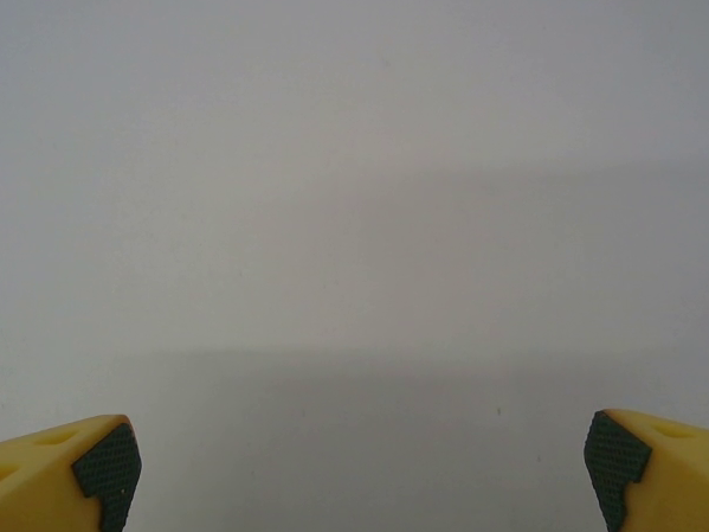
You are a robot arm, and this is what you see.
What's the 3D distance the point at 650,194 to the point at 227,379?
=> around 7 in
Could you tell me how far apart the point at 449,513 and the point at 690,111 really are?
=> around 8 in
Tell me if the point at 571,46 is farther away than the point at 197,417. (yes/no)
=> yes
